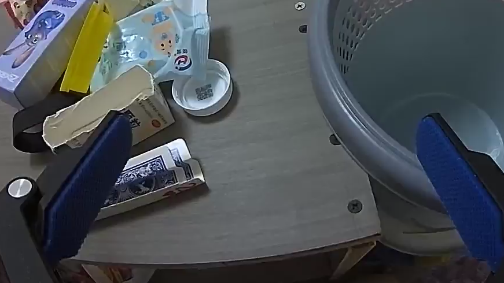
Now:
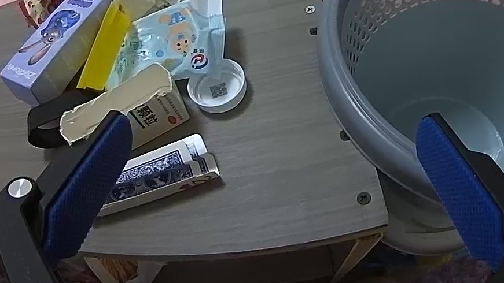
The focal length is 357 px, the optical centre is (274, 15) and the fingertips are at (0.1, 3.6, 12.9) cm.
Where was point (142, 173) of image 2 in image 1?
[125, 179]
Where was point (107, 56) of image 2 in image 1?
[89, 58]
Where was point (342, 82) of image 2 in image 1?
[332, 84]
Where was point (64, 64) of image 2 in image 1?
[48, 67]
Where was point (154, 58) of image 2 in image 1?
[137, 60]
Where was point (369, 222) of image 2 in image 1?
[361, 231]
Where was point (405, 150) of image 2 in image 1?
[397, 155]
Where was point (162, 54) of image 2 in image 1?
[145, 55]
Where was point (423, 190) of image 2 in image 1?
[417, 197]
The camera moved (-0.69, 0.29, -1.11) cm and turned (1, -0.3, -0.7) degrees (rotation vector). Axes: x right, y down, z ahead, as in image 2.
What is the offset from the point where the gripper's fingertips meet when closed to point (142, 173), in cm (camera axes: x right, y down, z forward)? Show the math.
In image 1: (125, 179)
Lens distortion: too large to triangulate
Estimated depth ~ 18.7 cm
Right of the camera ~ -7.9 cm
Down from the camera ~ 9.4 cm
Offset = (right, down, depth) - fingertips = (-7.9, 9.4, 18.7) - (0.1, 3.6, 12.9) = (-8.0, 5.8, 5.8) cm
If I closed now, would that point be between the fingertips? no
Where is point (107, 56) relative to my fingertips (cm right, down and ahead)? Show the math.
In image 1: (89, 58)
Lens distortion: too large to triangulate
Estimated depth ~ 22.3 cm
Right of the camera ~ -11.4 cm
Down from the camera ~ 2.8 cm
Offset = (right, down, depth) - fingertips = (-11.4, 2.8, 22.3) - (0.1, 3.6, 12.9) = (-11.5, -0.8, 9.4) cm
If I closed now, would that point be between the fingertips? no
